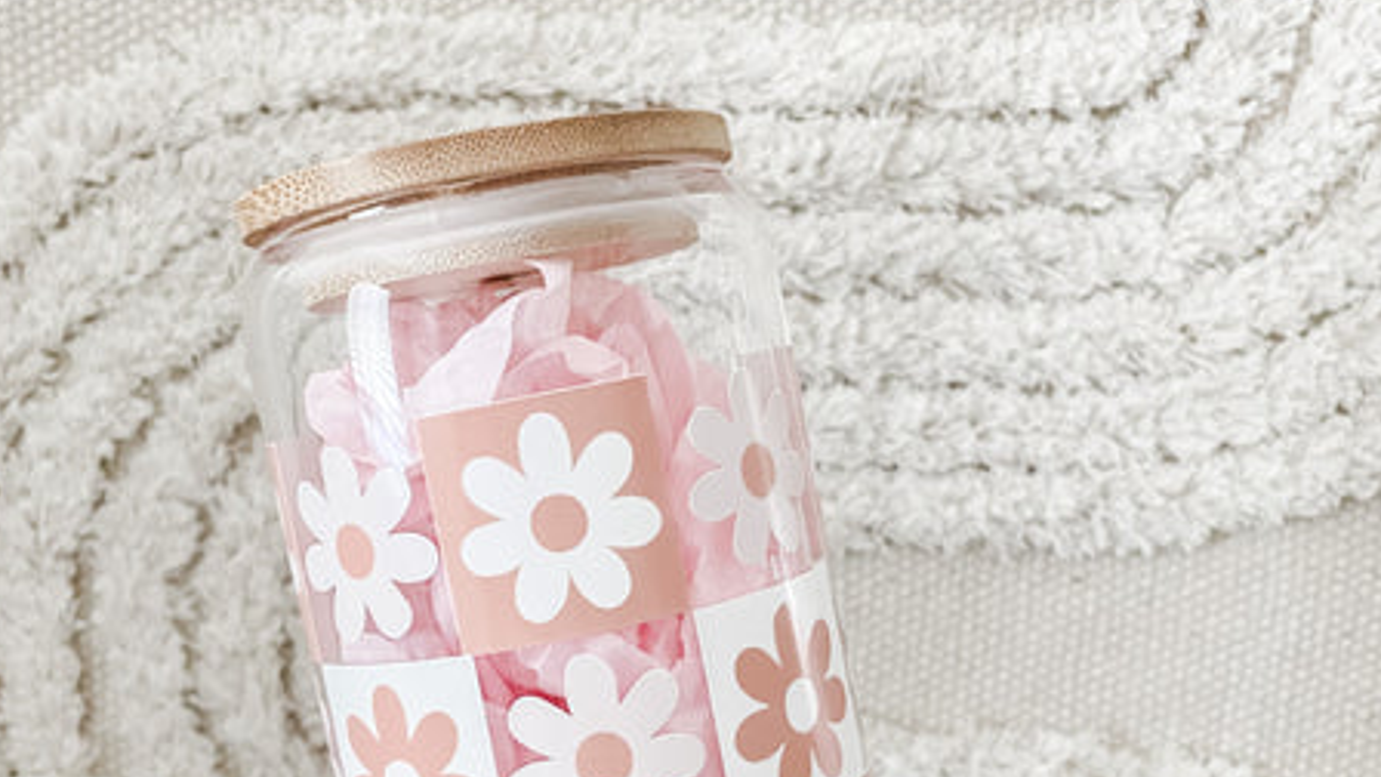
What's the range from the camera to pixel (886, 266)?

Approximately 46.2 centimeters.

Length of the straight line joining the wooden lid at (476, 161) and the glass can at (581, 682)?

6.8 centimeters

Which is more close to camera, the wooden lid at (476, 161) or pixel (75, 365)?

The wooden lid at (476, 161), I think.

what depth is the glass can at

The camera is 33.9 centimeters from the glass can.

Depth reading at pixel (1212, 1)?

46.3 centimeters, roughly.

